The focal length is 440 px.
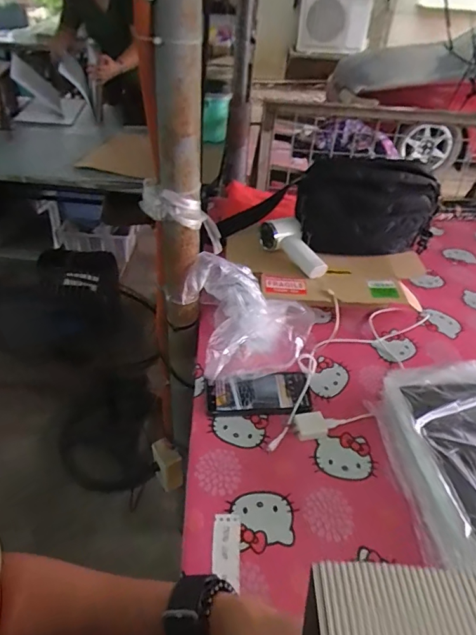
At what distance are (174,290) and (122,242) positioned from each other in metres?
1.463

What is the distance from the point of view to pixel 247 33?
99.1 cm

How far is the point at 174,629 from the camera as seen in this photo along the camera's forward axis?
296 mm

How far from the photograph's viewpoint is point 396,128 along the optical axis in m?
1.179

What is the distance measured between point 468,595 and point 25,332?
1162 millimetres

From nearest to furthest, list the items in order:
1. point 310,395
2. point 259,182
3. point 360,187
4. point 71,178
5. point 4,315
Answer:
point 310,395 < point 360,187 < point 4,315 < point 259,182 < point 71,178

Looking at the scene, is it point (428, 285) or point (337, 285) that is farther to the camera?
point (428, 285)

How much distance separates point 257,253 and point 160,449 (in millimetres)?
530

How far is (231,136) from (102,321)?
23.29 inches

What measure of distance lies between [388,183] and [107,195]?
111.2cm

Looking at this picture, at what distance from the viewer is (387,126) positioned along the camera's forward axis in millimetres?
1191

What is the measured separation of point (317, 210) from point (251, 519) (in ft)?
1.848

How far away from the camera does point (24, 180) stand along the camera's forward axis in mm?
1523

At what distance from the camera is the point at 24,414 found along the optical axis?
5.399 ft

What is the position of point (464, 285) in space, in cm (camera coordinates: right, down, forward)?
(49.6, -7.0, 95.3)

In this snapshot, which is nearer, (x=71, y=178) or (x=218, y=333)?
(x=218, y=333)

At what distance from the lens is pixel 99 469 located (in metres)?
1.517

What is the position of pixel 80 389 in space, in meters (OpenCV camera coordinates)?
(-0.602, 0.275, 1.663)

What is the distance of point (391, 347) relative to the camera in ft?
2.581

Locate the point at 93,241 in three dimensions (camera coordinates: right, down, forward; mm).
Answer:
(-701, -368, 2113)

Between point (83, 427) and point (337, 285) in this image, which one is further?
point (83, 427)

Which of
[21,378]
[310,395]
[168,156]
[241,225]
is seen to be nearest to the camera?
[168,156]

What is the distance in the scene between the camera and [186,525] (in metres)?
0.529
